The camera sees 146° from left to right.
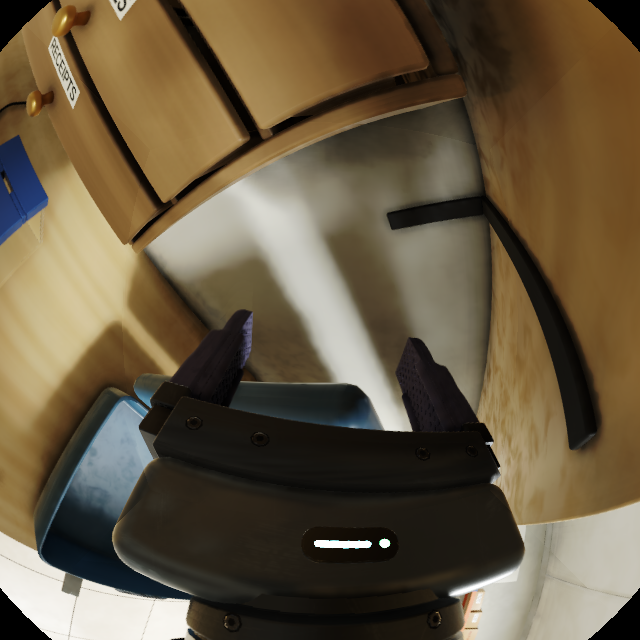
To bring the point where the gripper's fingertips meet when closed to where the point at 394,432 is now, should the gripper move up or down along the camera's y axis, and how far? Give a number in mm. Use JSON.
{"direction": "down", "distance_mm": 17}

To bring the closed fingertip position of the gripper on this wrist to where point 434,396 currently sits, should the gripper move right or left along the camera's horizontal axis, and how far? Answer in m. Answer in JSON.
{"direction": "right", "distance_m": 0.045}

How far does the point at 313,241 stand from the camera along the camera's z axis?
0.296 meters

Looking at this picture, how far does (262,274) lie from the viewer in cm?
36.1

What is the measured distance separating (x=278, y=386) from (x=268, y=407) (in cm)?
1.7

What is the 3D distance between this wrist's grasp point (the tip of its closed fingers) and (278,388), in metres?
0.045

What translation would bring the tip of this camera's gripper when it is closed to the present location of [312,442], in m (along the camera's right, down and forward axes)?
(-0.007, 0.016, -0.095)

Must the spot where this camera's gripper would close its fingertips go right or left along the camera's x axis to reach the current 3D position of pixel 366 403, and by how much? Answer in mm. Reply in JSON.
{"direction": "right", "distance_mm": 21}

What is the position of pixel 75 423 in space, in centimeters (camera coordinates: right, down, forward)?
(-39.4, 16.7, 24.3)

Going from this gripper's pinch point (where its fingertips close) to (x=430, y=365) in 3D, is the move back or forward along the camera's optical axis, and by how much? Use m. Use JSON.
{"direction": "back", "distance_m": 0.033}

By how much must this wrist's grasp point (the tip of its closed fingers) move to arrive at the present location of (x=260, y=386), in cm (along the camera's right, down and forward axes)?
(-4.7, 3.2, 1.5)

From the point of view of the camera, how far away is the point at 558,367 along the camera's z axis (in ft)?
0.254

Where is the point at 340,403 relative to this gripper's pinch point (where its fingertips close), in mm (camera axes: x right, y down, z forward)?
(6, 31, -21)

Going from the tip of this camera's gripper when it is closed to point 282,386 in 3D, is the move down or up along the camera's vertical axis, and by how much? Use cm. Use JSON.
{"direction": "down", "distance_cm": 2.9}

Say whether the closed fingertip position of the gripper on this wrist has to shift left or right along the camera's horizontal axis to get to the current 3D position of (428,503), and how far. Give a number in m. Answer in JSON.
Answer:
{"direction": "right", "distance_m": 0.019}

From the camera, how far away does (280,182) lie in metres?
0.249

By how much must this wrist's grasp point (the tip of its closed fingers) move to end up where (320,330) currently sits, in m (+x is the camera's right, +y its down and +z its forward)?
(-0.005, 0.003, 0.265)

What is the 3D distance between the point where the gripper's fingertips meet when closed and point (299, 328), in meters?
0.280

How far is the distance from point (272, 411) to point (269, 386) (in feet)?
0.071

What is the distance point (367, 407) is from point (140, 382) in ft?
0.927
